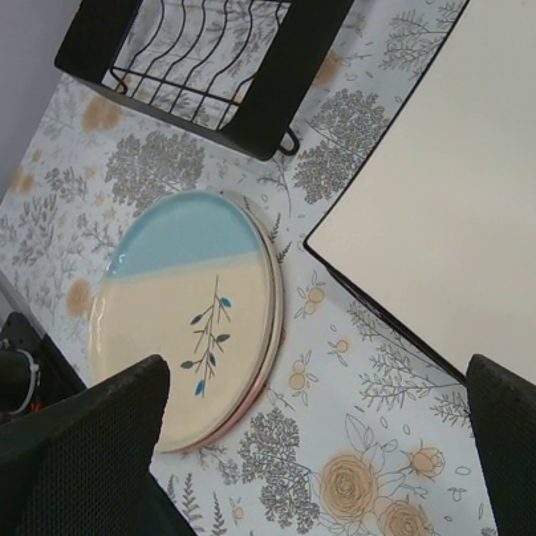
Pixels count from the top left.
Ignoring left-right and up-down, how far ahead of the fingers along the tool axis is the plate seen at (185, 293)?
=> The plate seen at (185, 293): 18.8 centimeters.
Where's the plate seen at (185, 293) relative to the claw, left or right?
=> Left for the plate seen at (185, 293).
